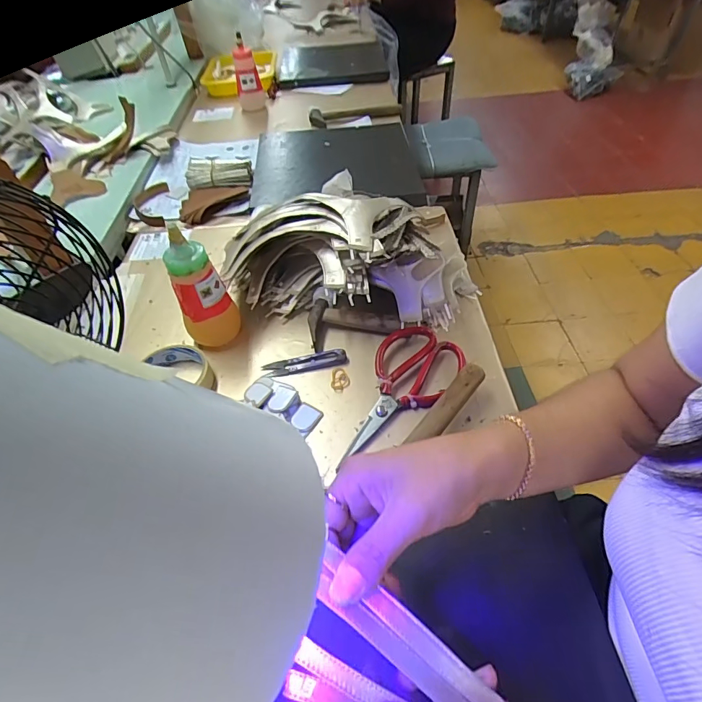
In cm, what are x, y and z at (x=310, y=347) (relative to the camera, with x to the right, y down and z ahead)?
(-5.0, -0.4, 53.5)

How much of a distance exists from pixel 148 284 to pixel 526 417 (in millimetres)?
545

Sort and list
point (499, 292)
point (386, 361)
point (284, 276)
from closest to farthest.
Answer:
point (386, 361) < point (284, 276) < point (499, 292)

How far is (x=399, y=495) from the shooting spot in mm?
233

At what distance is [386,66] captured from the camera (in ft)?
4.923

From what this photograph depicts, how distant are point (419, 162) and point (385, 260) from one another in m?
0.868

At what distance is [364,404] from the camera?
48.0cm

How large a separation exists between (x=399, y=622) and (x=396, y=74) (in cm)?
183.1

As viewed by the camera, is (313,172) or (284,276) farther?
(313,172)

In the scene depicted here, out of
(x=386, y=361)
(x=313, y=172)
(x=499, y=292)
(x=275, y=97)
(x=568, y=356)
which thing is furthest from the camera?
(x=499, y=292)

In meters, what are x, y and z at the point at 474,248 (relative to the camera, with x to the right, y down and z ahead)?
(0.509, -0.423, 1.779)

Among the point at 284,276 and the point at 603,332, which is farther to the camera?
the point at 603,332

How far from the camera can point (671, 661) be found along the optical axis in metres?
0.205

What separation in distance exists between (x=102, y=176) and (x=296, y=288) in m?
0.532

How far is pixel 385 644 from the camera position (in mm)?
219

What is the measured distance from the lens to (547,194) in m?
2.203

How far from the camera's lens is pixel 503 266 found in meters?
1.726

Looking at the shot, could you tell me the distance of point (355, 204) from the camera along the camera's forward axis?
1.647 feet

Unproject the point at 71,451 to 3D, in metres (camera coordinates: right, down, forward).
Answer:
(-0.042, 0.015, 0.064)

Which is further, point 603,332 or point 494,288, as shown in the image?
point 494,288

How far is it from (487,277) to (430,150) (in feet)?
1.898

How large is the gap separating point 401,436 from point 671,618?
26.4 centimetres

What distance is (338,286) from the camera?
0.517 meters
